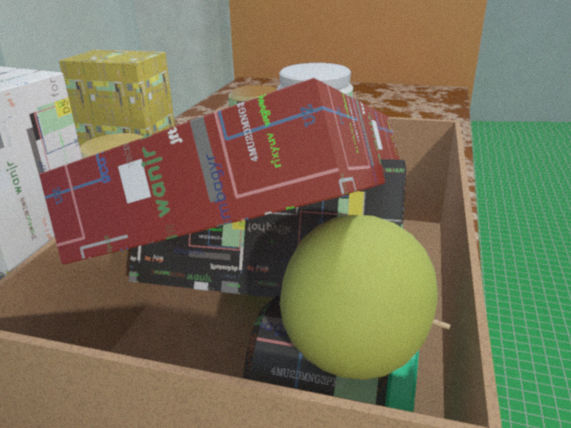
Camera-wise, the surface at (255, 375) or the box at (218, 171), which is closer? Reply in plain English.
The box at (218, 171) is closest.

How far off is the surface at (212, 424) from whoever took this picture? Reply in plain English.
That's 22.5 cm.

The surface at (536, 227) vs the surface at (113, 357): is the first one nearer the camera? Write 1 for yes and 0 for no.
0

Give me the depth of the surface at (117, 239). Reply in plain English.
About 25.6 cm.

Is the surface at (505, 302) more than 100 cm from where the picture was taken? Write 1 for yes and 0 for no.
1

